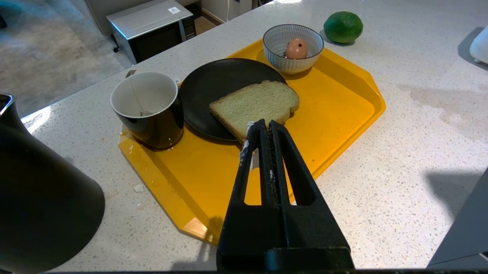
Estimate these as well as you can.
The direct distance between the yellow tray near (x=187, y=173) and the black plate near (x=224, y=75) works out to 215 mm.
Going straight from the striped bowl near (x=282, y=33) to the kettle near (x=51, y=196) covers 464 mm.
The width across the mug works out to 119 mm.
